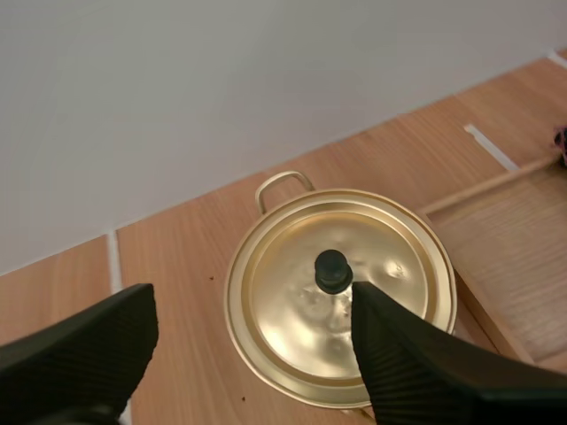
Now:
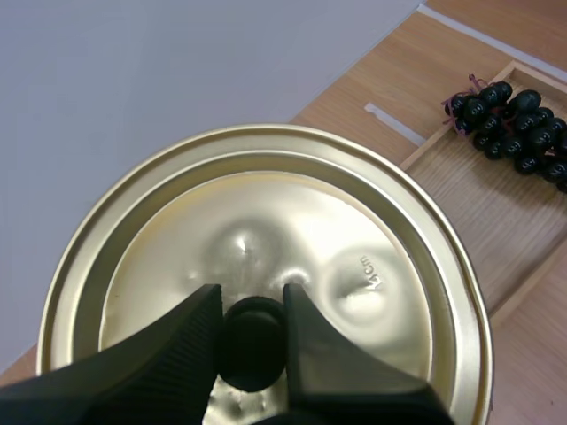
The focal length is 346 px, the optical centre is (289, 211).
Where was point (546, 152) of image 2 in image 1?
out of view
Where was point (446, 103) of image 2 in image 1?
[557, 131]
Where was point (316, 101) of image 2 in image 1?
[418, 111]
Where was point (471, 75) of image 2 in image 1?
out of view
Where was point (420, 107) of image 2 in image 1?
[524, 141]
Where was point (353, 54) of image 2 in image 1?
[468, 79]
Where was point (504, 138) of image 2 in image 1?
out of view
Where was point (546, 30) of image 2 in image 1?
out of view
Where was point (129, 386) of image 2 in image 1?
on the gripper
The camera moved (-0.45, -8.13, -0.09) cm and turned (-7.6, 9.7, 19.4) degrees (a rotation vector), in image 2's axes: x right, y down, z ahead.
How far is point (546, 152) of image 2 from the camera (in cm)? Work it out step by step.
Match in image 1: out of view, so can't triangulate
Depth by eye ~ 30.1 cm
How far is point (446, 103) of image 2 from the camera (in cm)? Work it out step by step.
Match in image 1: (557, 131)
Lens distortion: small
With the camera's turn undone = (557, 131) rotated by (7.6, -9.7, -19.4) degrees = (440, 20)
Disparity in y = 20 - 103 = -83 px
Pixels from centre = 20 - 211 = -191 px
Depth = (focal length * move down - pixels from centre * move ahead) / disparity = (346 * (-8.13) - (-191) * (-0.09)) / (-83) = (-2812.98 - 17.19) / (-83) = -2830.17 / (-83) = 34.1 cm
